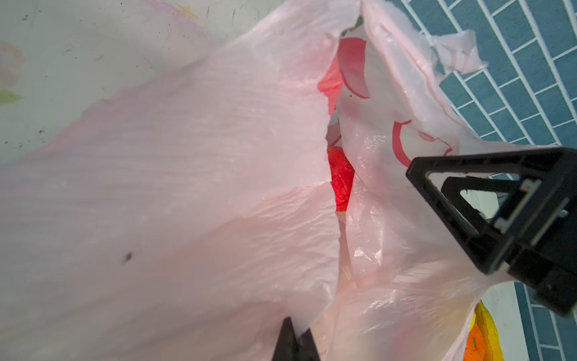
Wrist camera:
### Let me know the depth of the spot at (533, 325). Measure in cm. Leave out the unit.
56.6

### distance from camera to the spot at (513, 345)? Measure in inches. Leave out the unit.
19.9

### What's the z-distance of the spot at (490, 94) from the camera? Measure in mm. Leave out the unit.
524

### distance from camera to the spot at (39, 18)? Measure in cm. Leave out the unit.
18.8

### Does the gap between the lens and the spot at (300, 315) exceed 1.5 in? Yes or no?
yes

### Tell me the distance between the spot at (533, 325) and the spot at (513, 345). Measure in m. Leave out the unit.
0.133

